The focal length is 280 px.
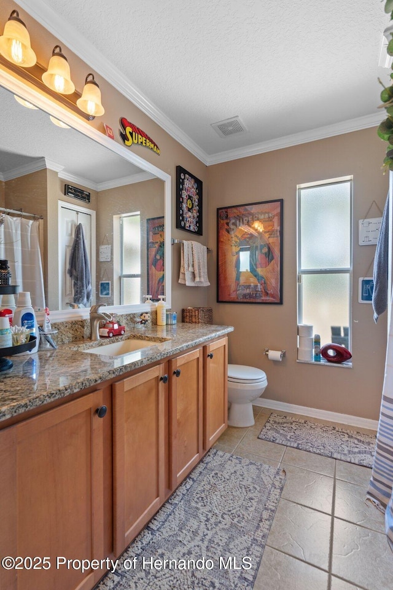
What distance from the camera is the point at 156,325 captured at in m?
2.25

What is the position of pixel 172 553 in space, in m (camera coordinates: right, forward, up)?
(-0.11, 1.25, -1.17)

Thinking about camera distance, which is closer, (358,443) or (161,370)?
(161,370)

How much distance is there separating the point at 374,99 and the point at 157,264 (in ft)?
6.96

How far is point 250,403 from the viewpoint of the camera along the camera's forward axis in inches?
95.0

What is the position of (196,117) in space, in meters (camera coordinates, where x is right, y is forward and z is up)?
(0.00, 2.35, 1.51)

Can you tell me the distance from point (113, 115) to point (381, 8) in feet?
5.27

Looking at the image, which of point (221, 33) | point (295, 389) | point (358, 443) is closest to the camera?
point (221, 33)

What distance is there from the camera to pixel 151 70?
1.84 metres

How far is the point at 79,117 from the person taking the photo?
159cm

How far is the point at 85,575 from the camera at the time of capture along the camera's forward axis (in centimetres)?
101

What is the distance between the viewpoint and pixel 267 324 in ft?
9.14

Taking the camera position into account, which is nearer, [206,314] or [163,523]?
[163,523]

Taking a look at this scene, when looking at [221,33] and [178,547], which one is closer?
[178,547]

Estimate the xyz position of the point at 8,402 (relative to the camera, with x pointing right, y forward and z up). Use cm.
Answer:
(-51, 75, -29)

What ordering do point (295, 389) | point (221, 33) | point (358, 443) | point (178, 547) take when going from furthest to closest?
point (295, 389)
point (358, 443)
point (221, 33)
point (178, 547)

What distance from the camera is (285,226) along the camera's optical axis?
8.83ft

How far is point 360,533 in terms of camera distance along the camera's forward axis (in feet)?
4.47

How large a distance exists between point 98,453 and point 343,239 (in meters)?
2.51

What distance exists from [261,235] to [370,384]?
1.66 m

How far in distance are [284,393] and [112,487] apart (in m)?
2.01

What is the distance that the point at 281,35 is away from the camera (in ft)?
5.25

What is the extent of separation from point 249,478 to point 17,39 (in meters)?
2.59
